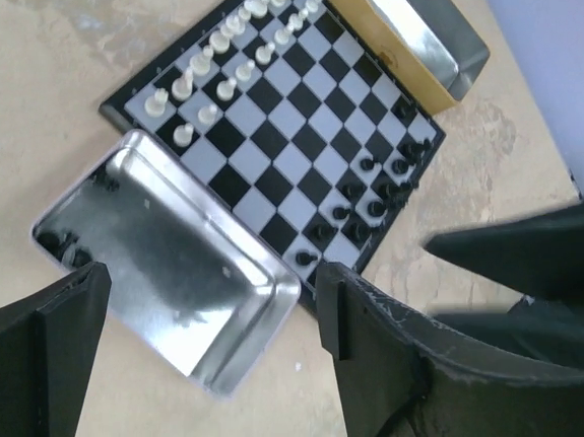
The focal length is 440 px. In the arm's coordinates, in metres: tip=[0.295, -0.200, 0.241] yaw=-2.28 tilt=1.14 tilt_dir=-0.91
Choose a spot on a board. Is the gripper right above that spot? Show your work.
Board: at (322, 113)
Spot straight below the gripper: (120, 296)
Error right in the picture ~ 0.187 m
Error up in the picture ~ 0.188 m
Picture right, in the arm's axes = (cos(yaw), sin(yaw)) = (cos(-2.28), sin(-2.28)) = (-0.651, -0.759)
Picture up, in the arm's axes = (-sin(yaw), cos(yaw)) = (0.759, -0.651)
Move = error right * picture right + error up * picture up = 0.187 * (-0.651, -0.759) + 0.188 * (0.759, -0.651) = (0.021, -0.264) m
Target = tip + move = (0.295, -0.200) + (0.021, -0.264) = (0.316, -0.464) m
Length of the move = sqrt(0.021**2 + (-0.264)**2) = 0.265 m
Lined up (within 0.02 m)? 0.265 >= 0.02, so no
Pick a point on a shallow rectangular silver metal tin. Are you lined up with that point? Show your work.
Shallow rectangular silver metal tin: at (206, 289)
Spot straight below the gripper: (120, 296)
Error right in the picture ~ 0.072 m
Error up in the picture ~ 0.008 m
Picture right, in the arm's axes = (cos(yaw), sin(yaw)) = (cos(-2.28), sin(-2.28)) = (-0.651, -0.759)
Picture up, in the arm's axes = (-sin(yaw), cos(yaw)) = (0.759, -0.651)
Move = error right * picture right + error up * picture up = 0.072 * (-0.651, -0.759) + 0.008 * (0.759, -0.651) = (-0.041, -0.060) m
Target = tip + move = (0.295, -0.200) + (-0.041, -0.060) = (0.254, -0.260) m
Length of the move = sqrt((-0.041)**2 + (-0.060)**2) = 0.073 m
Lined up (within 0.02 m)? 0.073 >= 0.02, so no
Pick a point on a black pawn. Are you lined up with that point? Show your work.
Black pawn: at (305, 259)
Spot straight below the gripper: (120, 296)
Error right in the picture ~ 0.162 m
Error up in the picture ~ 0.037 m
Picture right, in the arm's axes = (cos(yaw), sin(yaw)) = (cos(-2.28), sin(-2.28)) = (-0.651, -0.759)
Picture up, in the arm's axes = (-sin(yaw), cos(yaw)) = (0.759, -0.651)
Move = error right * picture right + error up * picture up = 0.162 * (-0.651, -0.759) + 0.037 * (0.759, -0.651) = (-0.077, -0.147) m
Target = tip + move = (0.295, -0.200) + (-0.077, -0.147) = (0.218, -0.347) m
Length of the move = sqrt((-0.077)**2 + (-0.147)**2) = 0.166 m
Lined up (within 0.02 m)? 0.166 >= 0.02, so no
